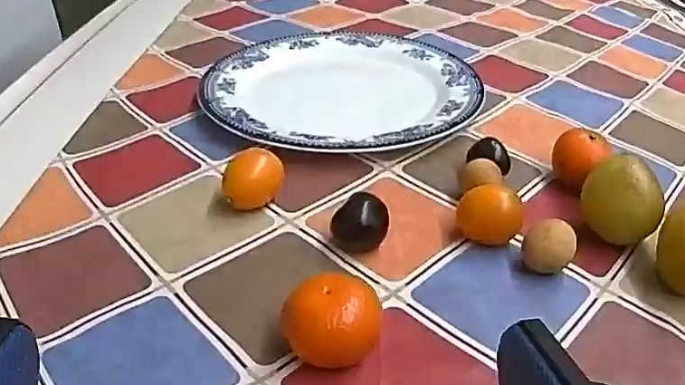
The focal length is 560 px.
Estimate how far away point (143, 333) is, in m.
0.238
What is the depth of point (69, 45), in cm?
58.9
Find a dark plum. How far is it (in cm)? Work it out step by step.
Pixel: (358, 221)
Edge pixels: (343, 248), (379, 199)
Size in pixels = √((379 - 343)² + (248 - 199)²) = 61 px
Actual size ≈ 3.0 cm
Distance = focal length · actual size / size in pixels = 560 · 3.0 / 61 = 27.5 cm
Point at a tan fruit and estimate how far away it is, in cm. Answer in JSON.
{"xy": [480, 174], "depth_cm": 28.8}
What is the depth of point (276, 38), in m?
0.551
